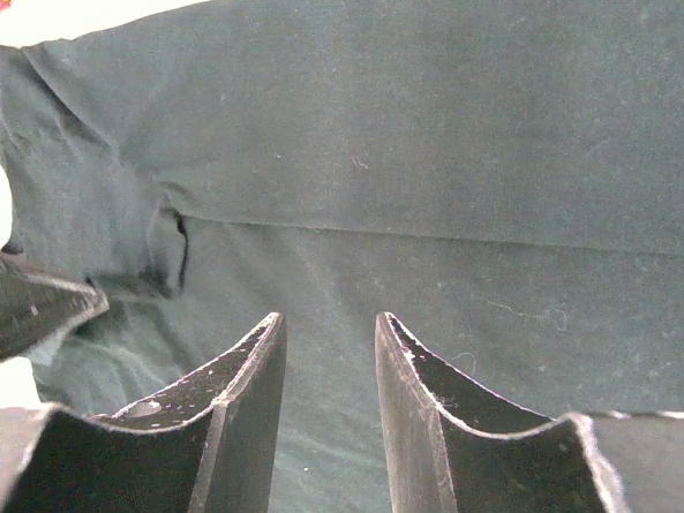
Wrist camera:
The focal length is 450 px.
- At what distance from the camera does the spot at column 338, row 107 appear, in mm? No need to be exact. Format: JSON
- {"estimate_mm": 245}
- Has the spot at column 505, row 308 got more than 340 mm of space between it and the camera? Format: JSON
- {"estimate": false}
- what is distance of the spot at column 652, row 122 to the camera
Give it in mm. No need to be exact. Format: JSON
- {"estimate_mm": 176}
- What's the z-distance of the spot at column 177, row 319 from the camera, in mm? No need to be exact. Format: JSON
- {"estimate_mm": 341}
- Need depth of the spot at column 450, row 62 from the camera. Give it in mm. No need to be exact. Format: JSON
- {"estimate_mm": 212}
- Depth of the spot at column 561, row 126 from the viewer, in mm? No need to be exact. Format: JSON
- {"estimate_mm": 192}
